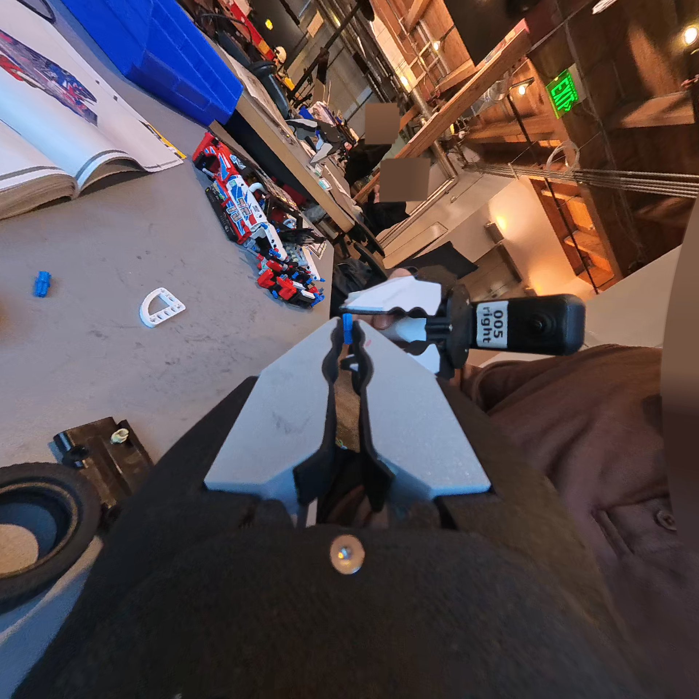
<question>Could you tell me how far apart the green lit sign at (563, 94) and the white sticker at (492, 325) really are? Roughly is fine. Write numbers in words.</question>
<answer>Four thousand six hundred eleven millimetres</answer>
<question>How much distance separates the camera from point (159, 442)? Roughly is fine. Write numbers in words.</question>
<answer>One hundred sixty-six millimetres</answer>
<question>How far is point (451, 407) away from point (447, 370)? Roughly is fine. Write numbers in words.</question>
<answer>One hundred sixty-nine millimetres</answer>
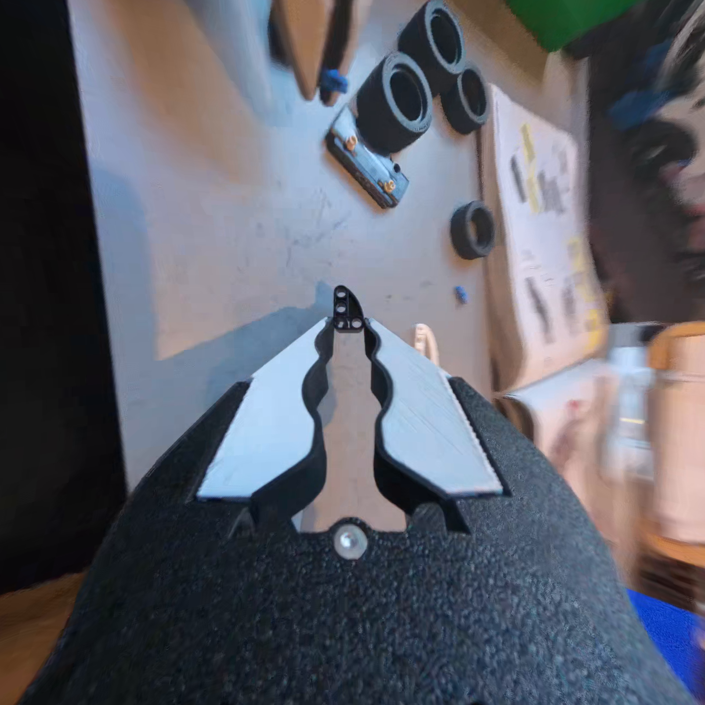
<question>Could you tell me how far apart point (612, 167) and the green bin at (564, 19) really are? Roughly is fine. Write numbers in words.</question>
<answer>One hundred seventy-one millimetres</answer>
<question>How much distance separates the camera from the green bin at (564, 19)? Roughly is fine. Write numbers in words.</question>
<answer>Two hundred seventy-seven millimetres</answer>
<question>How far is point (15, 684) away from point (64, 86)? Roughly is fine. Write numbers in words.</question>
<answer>Nine hundred eighteen millimetres</answer>
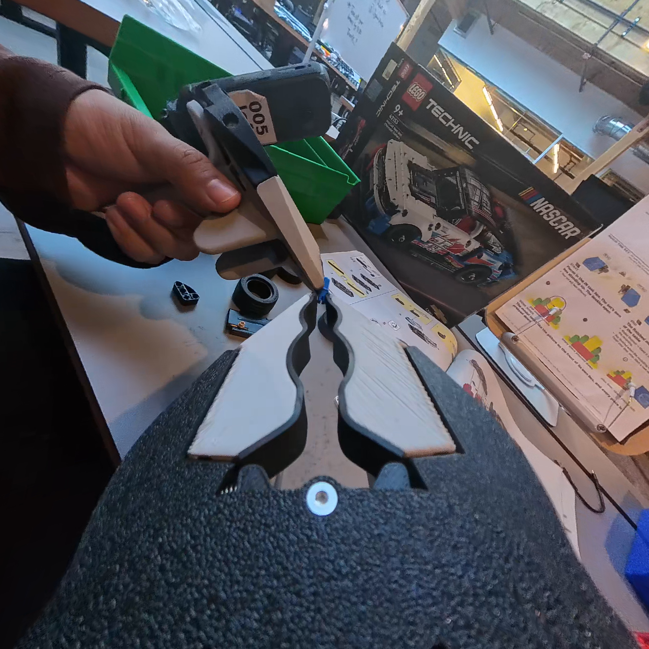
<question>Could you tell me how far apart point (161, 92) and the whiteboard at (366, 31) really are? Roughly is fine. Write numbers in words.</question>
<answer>Three thousand three hundred four millimetres</answer>
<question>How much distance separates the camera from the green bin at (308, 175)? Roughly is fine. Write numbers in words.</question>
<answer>Three hundred eighty-seven millimetres</answer>
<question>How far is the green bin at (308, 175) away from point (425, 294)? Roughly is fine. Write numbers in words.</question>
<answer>Two hundred ninety-eight millimetres</answer>
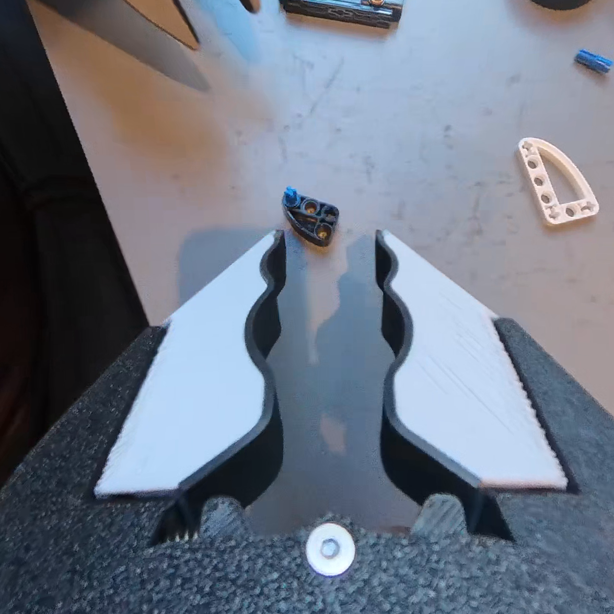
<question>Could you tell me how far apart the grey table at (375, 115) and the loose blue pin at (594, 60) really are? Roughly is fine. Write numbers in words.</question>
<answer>One hundred two millimetres</answer>
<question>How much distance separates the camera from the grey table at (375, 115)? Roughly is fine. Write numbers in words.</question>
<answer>One hundred seventy-seven millimetres</answer>
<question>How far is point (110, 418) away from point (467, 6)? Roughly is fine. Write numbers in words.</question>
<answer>Two hundred twenty-two millimetres</answer>
